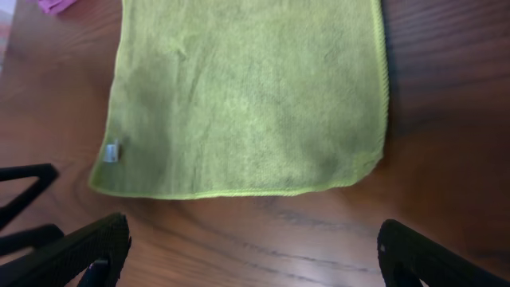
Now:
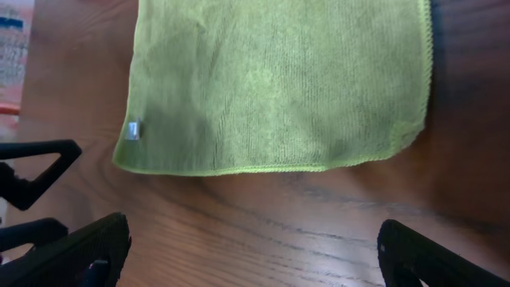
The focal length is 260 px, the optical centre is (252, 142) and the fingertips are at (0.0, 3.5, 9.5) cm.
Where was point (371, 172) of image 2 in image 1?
[337, 197]
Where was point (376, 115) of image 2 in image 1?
[343, 144]
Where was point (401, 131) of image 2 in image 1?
[362, 160]
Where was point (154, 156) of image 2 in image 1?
[133, 179]
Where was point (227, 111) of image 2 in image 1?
[206, 136]
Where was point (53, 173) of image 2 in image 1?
[30, 195]
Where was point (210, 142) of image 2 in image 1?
[189, 166]
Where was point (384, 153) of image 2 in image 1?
[349, 180]
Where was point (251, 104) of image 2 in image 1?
[228, 129]
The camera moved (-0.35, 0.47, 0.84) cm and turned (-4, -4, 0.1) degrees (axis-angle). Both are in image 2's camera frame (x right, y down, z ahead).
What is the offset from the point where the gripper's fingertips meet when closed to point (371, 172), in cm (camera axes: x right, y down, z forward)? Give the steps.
Same point in image 1: (337, 197)
Lens distortion: small, but there's too little parallax to triangulate reliably
Estimated depth ≈ 13.8 cm
Right of the camera = (x − centre x) × depth ÷ focal length = (371 − 252) × 13.8 ÷ 260 = 6.3 cm
Down from the camera = (y − centre y) × depth ÷ focal length = (172 − 142) × 13.8 ÷ 260 = 1.6 cm
From the fingertips = (right, down, depth) − fingertips = (6.3, 1.6, 13.8) − (0.0, 3.5, 9.5) = (6.3, -1.9, 4.3) cm
Would closing now pinch that exact spot? no
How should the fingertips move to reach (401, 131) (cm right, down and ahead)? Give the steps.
Same point in image 1: (362, 160)
Lens distortion: small
Without the rotation = (362, 160) rotated by (4, 4, -0.1) degrees = (384, 142)
Parallax in x = 384 − 401 = -17 px
Pixels from centre = 384 − 252 = 132 px
Depth = (focal length × move right − pixels from centre × move ahead) ÷ parallax = (260 × (-0.35) − 132 × 0.84) ÷ (-17) = (-91 − 110.88) ÷ (-17) = -201.88 ÷ (-17) = 11.9 cm
Right of the camera = (x − centre x) × depth ÷ focal length = (401 − 252) × 11.9 ÷ 260 = 6.8 cm
Down from the camera = (y − centre y) × depth ÷ focal length = (131 − 142) × 11.9 ÷ 260 = -0.5 cm
From the fingertips = (right, down, depth) − fingertips = (6.8, -0.5, 11.9) − (0.0, 3.5, 9.5) = (6.8, -4.0, 2.4) cm
Would closing now pinch that exact spot? no
